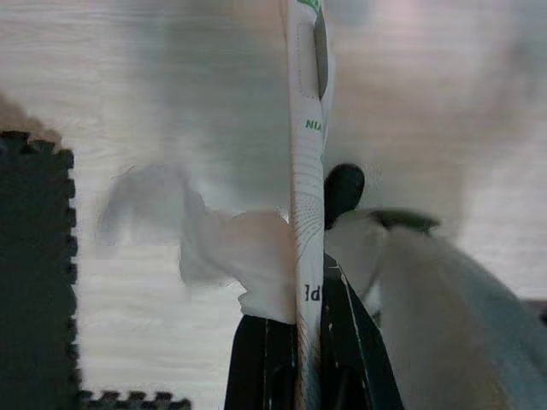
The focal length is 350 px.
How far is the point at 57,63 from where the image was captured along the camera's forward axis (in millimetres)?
598

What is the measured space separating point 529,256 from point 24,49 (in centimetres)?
96.2

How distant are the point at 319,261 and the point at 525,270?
725mm

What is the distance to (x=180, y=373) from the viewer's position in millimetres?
704

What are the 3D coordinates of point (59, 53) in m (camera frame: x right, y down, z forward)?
(-0.372, -0.261, 0.597)

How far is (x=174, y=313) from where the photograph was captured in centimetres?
65.9

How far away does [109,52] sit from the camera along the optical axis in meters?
0.595

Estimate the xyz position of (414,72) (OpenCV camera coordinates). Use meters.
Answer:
(0.236, -0.222, 0.582)

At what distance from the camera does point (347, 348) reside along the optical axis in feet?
0.222

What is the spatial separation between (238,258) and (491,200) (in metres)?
0.668

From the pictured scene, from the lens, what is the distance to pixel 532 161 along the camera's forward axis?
1.974 ft

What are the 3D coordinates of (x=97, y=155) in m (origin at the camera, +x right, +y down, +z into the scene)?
(-0.314, -0.086, 0.610)

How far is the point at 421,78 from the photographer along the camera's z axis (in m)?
0.583

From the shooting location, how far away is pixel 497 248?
63.4cm

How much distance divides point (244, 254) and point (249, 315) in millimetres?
14

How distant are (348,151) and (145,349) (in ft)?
1.770

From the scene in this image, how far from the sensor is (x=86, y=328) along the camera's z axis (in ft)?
2.206

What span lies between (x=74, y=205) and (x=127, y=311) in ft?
0.736

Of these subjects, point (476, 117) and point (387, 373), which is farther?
point (476, 117)

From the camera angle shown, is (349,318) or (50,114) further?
(50,114)

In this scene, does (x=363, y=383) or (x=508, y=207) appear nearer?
(x=363, y=383)
